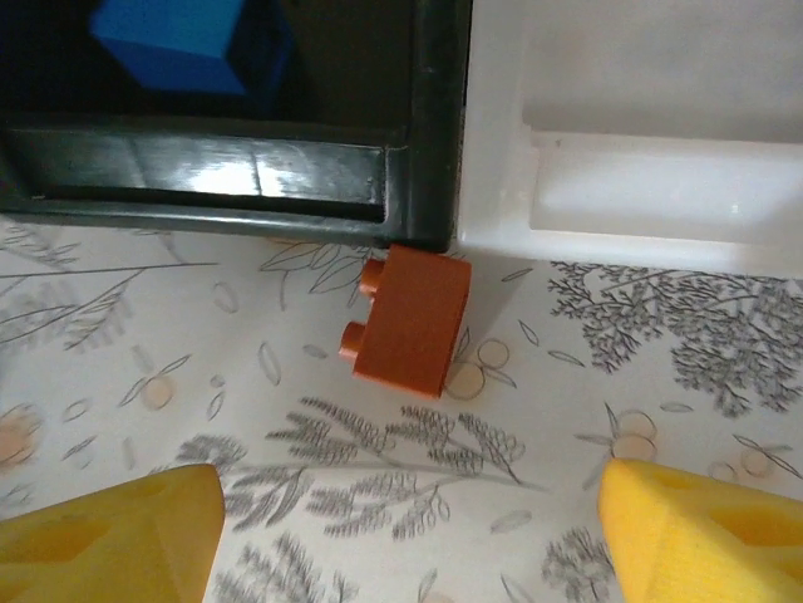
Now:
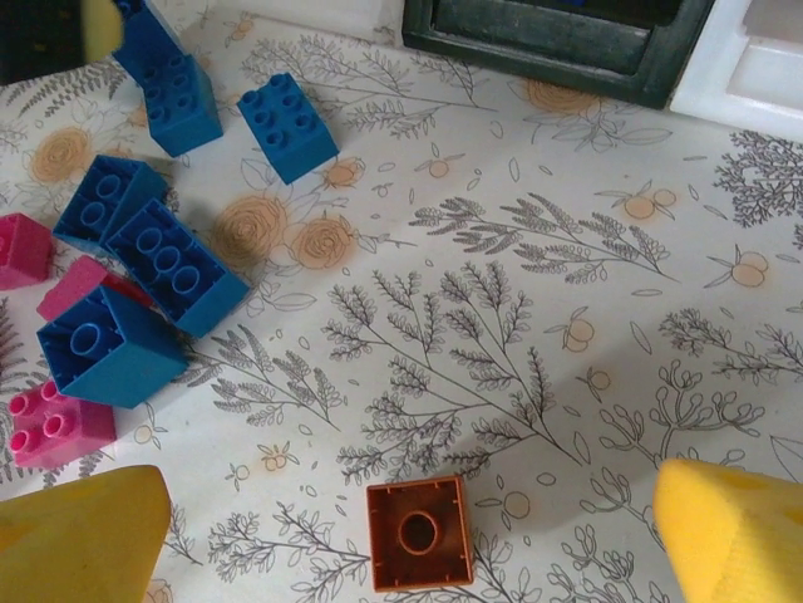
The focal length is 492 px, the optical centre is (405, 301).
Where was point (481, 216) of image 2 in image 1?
[243, 460]
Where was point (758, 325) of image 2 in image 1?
hidden
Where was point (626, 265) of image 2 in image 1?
[471, 484]
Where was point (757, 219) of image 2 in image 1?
[622, 354]
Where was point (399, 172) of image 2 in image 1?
[98, 415]
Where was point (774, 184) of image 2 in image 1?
[629, 290]
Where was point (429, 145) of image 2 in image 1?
[131, 352]
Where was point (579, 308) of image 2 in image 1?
[424, 578]
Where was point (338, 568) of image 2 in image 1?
out of view
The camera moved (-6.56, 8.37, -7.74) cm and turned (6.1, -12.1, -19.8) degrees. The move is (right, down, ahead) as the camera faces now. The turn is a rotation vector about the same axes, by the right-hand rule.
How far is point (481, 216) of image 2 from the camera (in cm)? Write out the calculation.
Same point in image 1: (243, 460)
Lens distortion: small
Without the rotation = (243, 460) rotated by (-6.1, 12.1, 19.8) degrees = (296, 462)
Parallax in y = 462 - 216 = 246 px
Pixels from centre = 462 - 301 = 161 px
Depth = (focal length × move down - pixels from centre × move ahead) / parallax = (492 × 8.37 - 161 × (-7.74)) / 246 = (4118.04 - (-1246.14)) / 246 = 5364.18 / 246 = 21.8 cm
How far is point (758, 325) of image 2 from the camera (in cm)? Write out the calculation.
Same point in image 1: hidden, so can't triangulate
Depth by eye ≈ 17.8 cm
